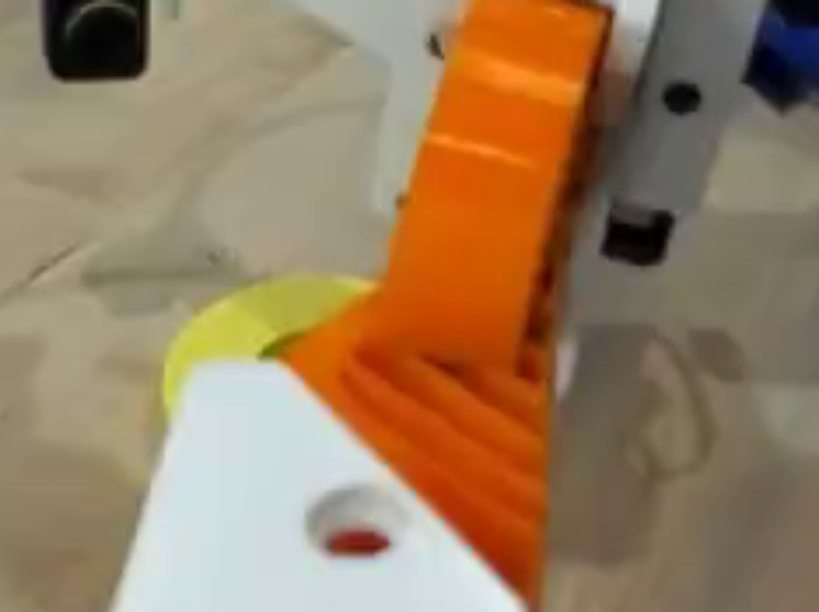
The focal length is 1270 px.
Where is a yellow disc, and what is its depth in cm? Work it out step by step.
Pixel: (236, 333)
Edge pixels: (162, 377), (331, 277)
Size in the image = sqrt((331 - 162)^2 + (377 - 277)^2) = 196 px
Real size: about 6.2 cm
Depth = focal length * real size / size in the image = 1270 * 6.2 / 196 = 40.2 cm
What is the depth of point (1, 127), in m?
0.484
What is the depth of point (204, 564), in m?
0.124
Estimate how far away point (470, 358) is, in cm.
16.4
